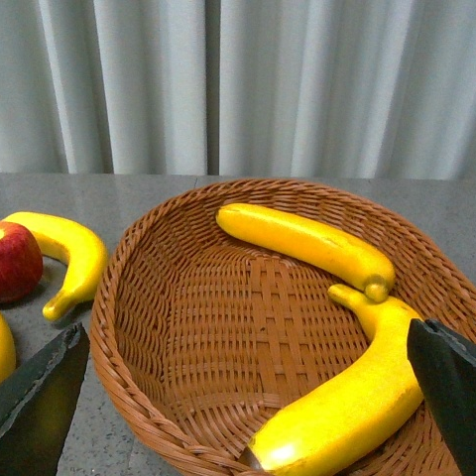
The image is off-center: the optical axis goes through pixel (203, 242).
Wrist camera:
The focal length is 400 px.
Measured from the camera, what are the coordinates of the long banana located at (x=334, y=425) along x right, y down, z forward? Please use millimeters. (68, 95, 203)
